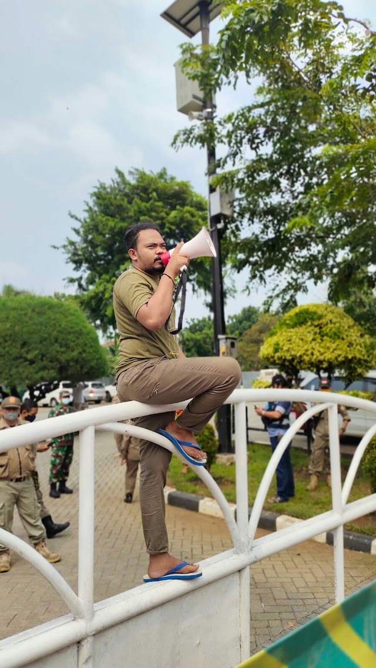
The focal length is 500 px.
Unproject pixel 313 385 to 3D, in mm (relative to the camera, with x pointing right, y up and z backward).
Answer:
(2914, -1194, -11523)

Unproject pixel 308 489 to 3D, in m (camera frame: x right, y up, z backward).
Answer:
(1.60, -2.08, -6.60)

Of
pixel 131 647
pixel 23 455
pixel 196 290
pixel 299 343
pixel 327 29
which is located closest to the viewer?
pixel 131 647

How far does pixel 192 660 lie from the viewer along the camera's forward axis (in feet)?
6.08

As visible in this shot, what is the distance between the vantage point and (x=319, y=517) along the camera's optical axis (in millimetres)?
2625

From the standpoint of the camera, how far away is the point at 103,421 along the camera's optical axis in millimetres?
1618

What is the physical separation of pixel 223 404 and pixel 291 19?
5.19 metres

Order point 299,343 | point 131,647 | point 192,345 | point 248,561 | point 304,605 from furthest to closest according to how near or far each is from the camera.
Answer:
point 192,345
point 299,343
point 304,605
point 248,561
point 131,647

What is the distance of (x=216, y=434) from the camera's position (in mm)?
10195

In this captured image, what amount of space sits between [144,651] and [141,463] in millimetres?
651

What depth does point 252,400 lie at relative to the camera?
218 centimetres

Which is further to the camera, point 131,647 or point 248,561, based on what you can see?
point 248,561

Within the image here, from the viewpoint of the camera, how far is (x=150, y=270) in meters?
2.15

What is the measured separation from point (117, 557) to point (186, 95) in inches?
297

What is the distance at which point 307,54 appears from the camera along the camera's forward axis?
7.04m

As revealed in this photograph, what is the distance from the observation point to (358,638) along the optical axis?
1.79 metres

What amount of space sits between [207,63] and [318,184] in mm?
2472

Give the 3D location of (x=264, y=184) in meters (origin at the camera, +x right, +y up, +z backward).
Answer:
(1.24, 2.42, -8.00)

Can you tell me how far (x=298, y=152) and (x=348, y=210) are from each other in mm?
1442

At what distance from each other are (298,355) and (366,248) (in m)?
1.81

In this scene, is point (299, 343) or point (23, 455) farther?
point (299, 343)

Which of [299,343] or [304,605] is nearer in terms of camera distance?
[304,605]

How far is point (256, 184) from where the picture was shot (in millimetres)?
8062
